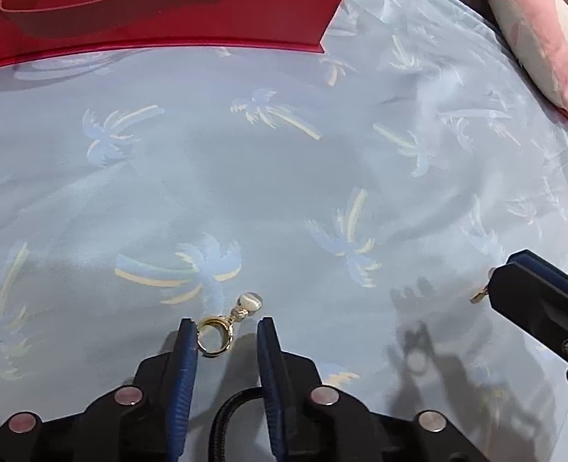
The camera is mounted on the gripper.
**Tell me: the blue sheet located at [167, 183] or the gold earring located at [216, 335], which is nearer the camera?**
the gold earring

**Estimate the true distance between pixel [55, 79] and the gold earring located at [216, 335]. No need to be exact.**
182 millimeters

**dist pixel [76, 245] to the blue sheet located at [167, 183]? No need to be exact.**
51 millimeters

